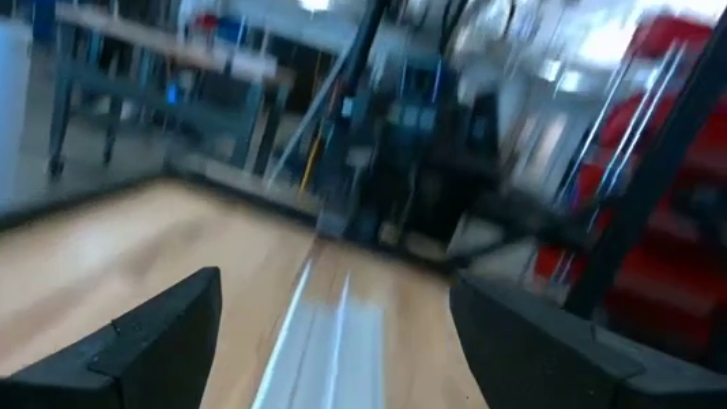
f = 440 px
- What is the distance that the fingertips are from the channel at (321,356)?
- 314 millimetres.
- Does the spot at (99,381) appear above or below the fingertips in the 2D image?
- Below.
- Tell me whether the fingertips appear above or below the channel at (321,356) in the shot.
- Above.
